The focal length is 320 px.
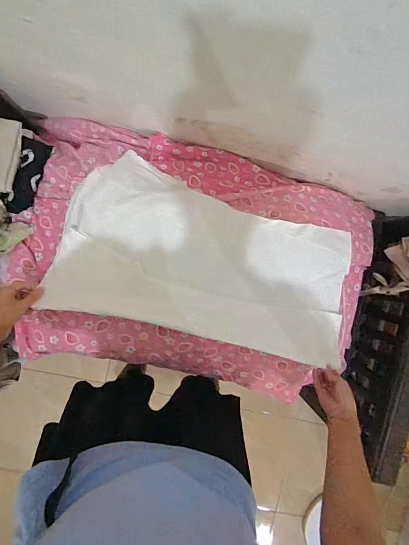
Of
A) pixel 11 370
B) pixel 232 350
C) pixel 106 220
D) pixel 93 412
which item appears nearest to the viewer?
pixel 106 220

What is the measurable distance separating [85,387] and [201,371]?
28.2 cm

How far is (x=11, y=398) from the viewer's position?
3.680ft

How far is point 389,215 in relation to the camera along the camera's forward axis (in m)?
0.824

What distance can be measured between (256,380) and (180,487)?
0.370 m

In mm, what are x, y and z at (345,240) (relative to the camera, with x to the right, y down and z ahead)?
(306, -70, 696)

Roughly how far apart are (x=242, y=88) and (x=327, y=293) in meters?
0.428

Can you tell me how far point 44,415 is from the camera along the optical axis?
3.819 feet

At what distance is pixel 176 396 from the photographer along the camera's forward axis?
0.842 metres

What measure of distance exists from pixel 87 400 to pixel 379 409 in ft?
2.417

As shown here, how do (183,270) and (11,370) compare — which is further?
(11,370)

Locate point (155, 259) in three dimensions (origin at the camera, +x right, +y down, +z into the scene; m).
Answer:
(-0.093, -0.024, 0.618)

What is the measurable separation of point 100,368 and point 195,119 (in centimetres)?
102.6

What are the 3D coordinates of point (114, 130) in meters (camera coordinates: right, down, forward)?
(-0.201, -0.315, 0.712)

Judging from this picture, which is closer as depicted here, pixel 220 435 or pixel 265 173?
pixel 265 173

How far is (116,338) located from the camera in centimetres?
65.2

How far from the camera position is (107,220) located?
23.32 inches

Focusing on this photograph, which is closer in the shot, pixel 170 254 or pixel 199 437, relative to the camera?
pixel 170 254

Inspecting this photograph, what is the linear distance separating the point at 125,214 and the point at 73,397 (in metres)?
0.448

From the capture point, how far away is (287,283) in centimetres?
64.0

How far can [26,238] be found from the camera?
0.662 meters

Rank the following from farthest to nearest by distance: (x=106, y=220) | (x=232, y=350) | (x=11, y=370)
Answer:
(x=11, y=370) → (x=232, y=350) → (x=106, y=220)

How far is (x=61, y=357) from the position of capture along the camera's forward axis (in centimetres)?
123.2
